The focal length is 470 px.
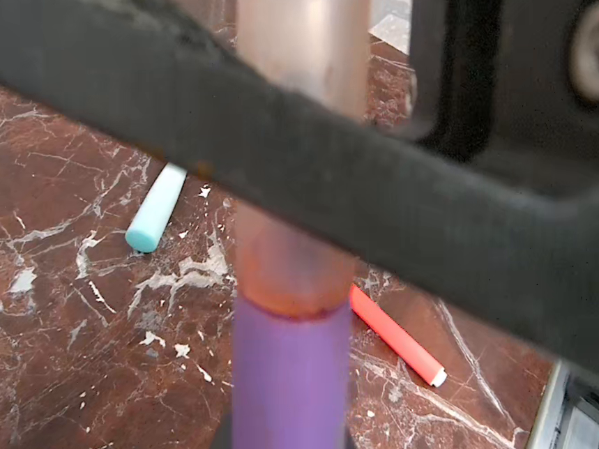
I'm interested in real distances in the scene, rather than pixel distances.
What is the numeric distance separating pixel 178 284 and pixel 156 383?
7.2 cm

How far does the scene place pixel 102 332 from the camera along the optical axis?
32.9 centimetres

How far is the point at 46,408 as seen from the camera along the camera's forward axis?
0.294 metres

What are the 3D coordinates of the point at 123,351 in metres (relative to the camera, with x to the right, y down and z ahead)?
(-0.120, 0.079, 0.325)

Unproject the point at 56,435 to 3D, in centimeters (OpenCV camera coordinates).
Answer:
(-14.4, 11.6, 28.7)

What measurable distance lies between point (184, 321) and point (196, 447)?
8.1 centimetres

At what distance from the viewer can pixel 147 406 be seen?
1.013 feet

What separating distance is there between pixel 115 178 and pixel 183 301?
132 mm

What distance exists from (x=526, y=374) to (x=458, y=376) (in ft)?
0.195

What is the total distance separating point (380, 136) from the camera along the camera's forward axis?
1.41 inches

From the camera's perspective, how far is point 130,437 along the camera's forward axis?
0.970ft

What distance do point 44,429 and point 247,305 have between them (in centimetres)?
29.2

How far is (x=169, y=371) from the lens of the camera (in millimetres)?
324

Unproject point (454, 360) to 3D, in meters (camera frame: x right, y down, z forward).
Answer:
(0.119, 0.097, 0.380)

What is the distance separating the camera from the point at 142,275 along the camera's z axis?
1.187 feet

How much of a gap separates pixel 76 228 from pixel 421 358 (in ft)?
0.928

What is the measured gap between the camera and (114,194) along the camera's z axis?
40.2 cm

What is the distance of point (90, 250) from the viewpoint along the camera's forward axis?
14.36 inches
